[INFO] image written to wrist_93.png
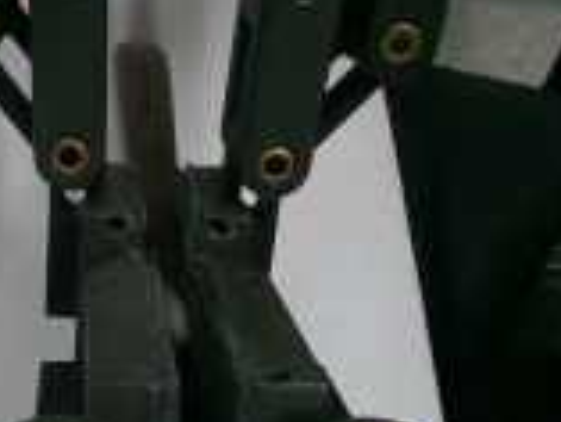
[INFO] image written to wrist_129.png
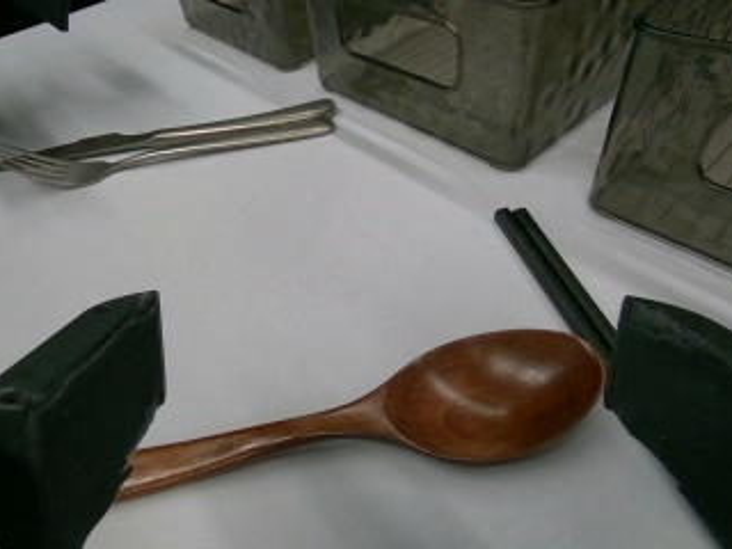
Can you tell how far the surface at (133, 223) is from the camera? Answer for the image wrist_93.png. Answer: The depth of the surface at (133, 223) is 105 mm.
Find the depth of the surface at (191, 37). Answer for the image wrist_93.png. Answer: Seen from the camera, the surface at (191, 37) lies at a depth of 212 mm.
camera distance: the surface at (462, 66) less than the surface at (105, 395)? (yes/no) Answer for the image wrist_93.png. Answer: no
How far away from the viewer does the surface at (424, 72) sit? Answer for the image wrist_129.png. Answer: The distance from the camera to the surface at (424, 72) is 244 mm.
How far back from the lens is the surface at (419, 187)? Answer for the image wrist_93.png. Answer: The camera's distance to the surface at (419, 187) comes out to 316 mm.
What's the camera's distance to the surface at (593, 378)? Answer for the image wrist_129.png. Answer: The range from the camera to the surface at (593, 378) is 149 mm.
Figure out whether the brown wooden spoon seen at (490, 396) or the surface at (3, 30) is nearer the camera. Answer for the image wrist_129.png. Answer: Checking the surface at (3, 30) against the brown wooden spoon seen at (490, 396), the one with less depth is the brown wooden spoon seen at (490, 396).
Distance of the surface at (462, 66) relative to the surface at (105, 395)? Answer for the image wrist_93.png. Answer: A straight line from the surface at (105, 395) to the surface at (462, 66) would be 1112 mm long.
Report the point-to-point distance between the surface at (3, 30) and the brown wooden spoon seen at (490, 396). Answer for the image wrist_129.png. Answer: As the crow flies, the surface at (3, 30) to the brown wooden spoon seen at (490, 396) is 577 mm.
